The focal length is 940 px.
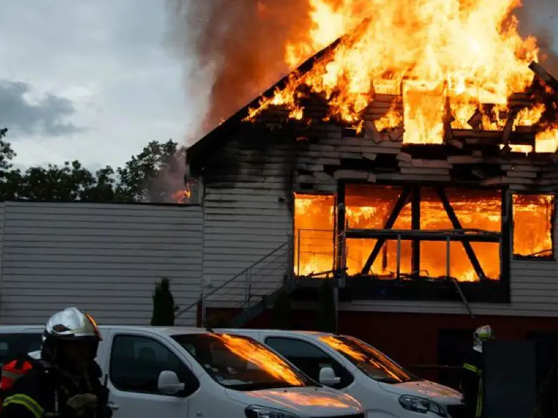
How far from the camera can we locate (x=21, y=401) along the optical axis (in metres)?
4.22

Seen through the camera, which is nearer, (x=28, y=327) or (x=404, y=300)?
(x=28, y=327)

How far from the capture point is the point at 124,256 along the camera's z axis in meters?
20.5

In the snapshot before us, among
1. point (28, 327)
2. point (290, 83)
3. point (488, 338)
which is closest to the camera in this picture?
point (28, 327)

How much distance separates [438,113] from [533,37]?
9.64 ft

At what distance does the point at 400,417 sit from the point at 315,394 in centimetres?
240

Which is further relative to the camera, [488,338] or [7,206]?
[7,206]

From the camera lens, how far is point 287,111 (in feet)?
67.4

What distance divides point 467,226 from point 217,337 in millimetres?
12886

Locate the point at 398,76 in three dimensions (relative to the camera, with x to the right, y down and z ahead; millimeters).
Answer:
(2654, -2932, 20740)

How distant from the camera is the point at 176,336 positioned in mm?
8465

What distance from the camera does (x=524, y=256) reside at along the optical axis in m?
20.8

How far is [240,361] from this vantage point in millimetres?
8556

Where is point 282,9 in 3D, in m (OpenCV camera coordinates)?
(0.08, -5.02, 23.58)

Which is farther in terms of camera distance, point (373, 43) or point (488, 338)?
point (373, 43)

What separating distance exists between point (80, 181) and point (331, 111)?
3640cm

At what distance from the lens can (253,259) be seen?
66.2 ft

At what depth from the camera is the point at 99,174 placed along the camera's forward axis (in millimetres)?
57042

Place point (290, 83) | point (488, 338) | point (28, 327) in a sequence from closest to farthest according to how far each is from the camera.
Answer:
point (28, 327), point (488, 338), point (290, 83)

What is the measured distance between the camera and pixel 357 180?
20.5 m

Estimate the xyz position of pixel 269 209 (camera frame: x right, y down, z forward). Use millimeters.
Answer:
(-210, 16, 20360)

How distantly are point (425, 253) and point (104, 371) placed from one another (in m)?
13.2

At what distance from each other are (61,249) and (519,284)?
10041mm
